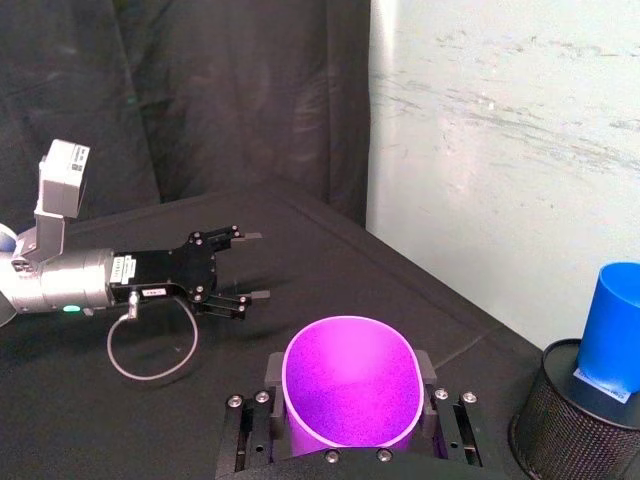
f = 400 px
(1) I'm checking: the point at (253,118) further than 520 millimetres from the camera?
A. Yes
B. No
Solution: A
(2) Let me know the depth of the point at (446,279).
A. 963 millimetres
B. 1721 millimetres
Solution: A
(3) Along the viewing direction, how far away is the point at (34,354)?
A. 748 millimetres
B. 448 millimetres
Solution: B
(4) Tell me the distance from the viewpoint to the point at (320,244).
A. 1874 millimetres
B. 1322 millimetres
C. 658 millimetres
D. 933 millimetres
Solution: C
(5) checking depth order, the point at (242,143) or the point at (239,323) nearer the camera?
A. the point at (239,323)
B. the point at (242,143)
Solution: A
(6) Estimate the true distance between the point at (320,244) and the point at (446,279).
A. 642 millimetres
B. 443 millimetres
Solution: B
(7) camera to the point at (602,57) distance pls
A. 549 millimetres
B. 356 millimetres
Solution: A
